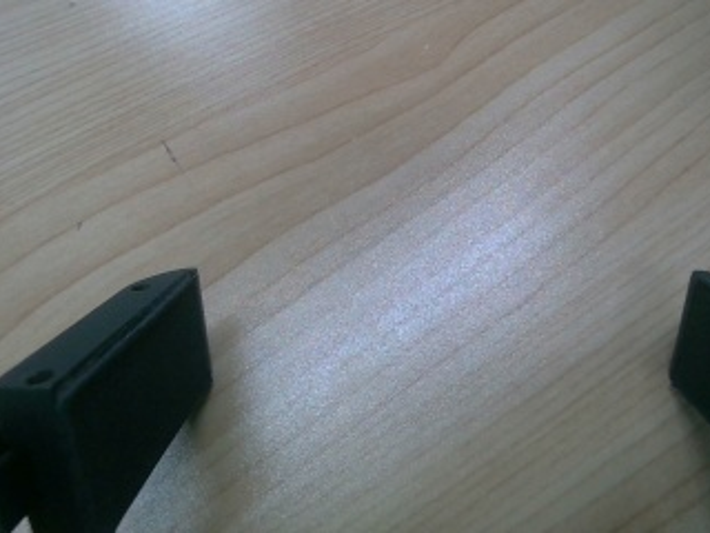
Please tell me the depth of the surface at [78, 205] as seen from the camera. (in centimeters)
14.0cm from the camera.
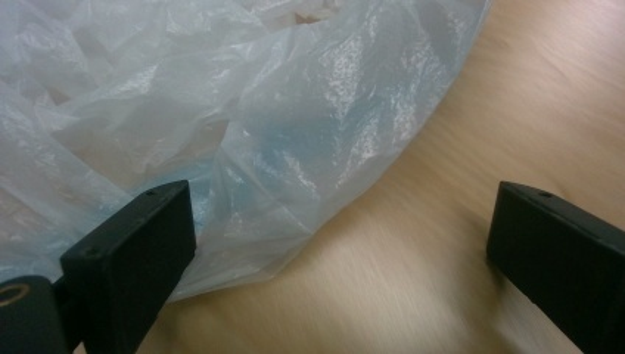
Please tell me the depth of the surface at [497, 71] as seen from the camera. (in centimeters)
13.5cm from the camera.
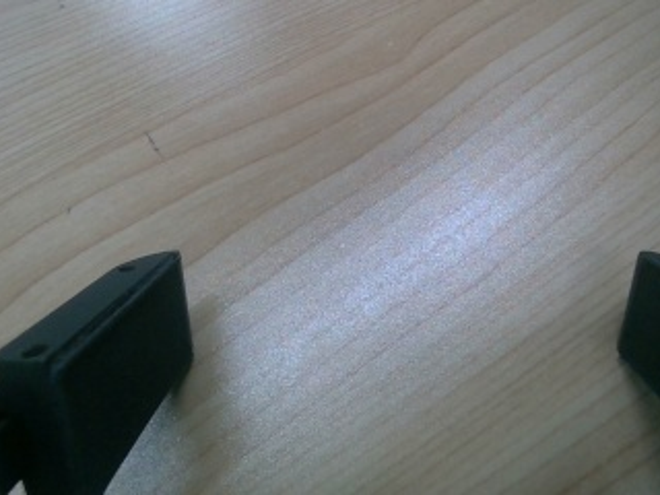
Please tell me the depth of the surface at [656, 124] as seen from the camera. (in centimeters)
13.1cm from the camera.
